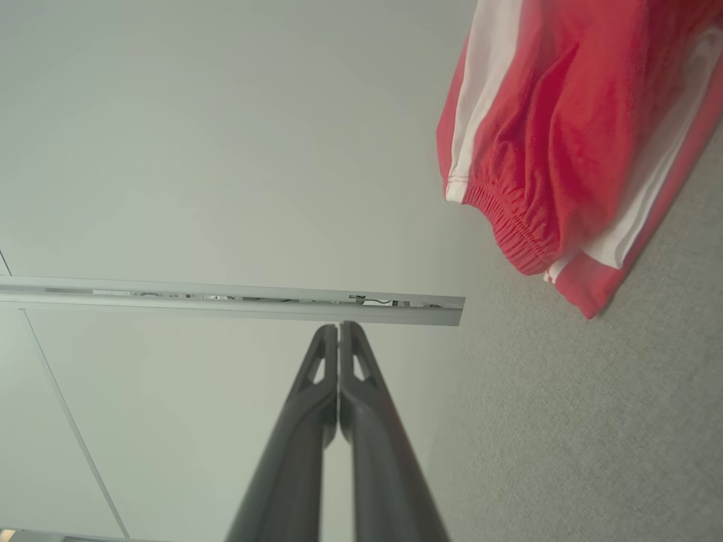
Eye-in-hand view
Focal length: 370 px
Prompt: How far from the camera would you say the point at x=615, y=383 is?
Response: Approximately 20.1 cm.

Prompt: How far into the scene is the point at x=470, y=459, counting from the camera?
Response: Approximately 35.5 cm.

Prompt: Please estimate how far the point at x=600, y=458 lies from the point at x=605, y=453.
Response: Approximately 0.5 cm.

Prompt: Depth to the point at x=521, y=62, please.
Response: Approximately 24.4 cm.

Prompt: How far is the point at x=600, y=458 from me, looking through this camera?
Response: Approximately 19.9 cm.

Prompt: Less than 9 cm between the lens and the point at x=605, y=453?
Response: No.

